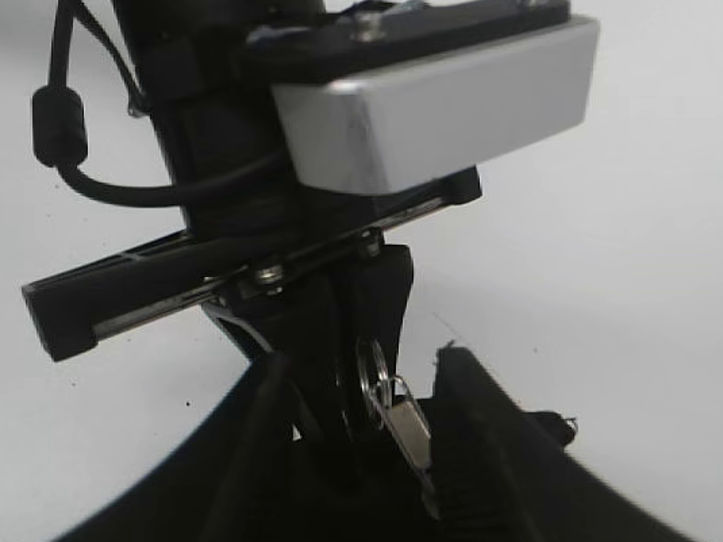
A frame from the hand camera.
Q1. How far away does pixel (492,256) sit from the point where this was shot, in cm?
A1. 43.1

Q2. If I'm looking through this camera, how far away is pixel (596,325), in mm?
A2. 430

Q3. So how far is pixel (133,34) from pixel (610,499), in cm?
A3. 16.7

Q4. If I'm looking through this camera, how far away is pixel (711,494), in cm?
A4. 40.5

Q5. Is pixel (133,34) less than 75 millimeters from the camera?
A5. No.

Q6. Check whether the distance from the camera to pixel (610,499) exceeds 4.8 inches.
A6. No.

